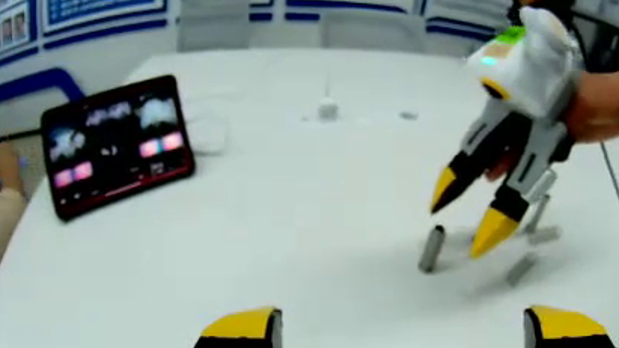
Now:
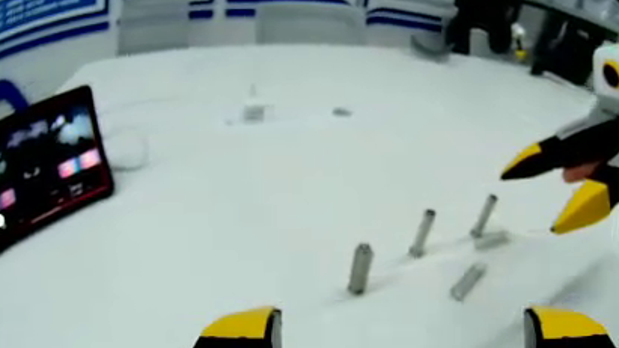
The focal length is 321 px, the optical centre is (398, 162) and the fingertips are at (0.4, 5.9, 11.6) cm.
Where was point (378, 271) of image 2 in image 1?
[445, 254]
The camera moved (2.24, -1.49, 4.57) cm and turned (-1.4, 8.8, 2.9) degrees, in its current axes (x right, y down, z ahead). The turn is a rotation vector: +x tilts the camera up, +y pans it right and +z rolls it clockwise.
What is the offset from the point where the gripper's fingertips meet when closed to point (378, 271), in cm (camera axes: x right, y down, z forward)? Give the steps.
Match in image 1: (445, 254)
Lens distortion: small
With the camera's turn undone = (445, 254) rotated by (1.4, -8.8, -2.9) degrees = (400, 243)
Disparity in y = 243 - 271 = -28 px
Pixels from centre = 243 - 162 = 81 px
Depth = (focal length · move down - pixels from centre · move ahead) / disparity = (321 · (-1.49) - 81 · 4.57) / (-28) = (-478.29 - 370.17) / (-28) = -848.46 / (-28) = 30.3 cm
Right of the camera ≈ -1.9 cm
Down from the camera ≈ 10.8 cm
Offset = (right, down, depth) - fingertips = (-1.9, 10.8, 30.3) - (0.4, 5.9, 11.6) = (-2.3, 4.9, 18.7) cm
Between the fingers? no
